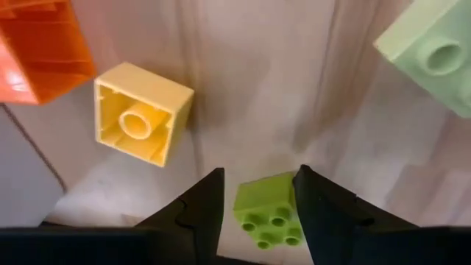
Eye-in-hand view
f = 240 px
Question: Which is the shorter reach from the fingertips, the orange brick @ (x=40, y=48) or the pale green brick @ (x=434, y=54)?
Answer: the pale green brick

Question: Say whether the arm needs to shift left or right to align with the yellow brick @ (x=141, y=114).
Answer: left

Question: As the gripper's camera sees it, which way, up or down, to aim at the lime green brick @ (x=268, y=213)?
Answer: down

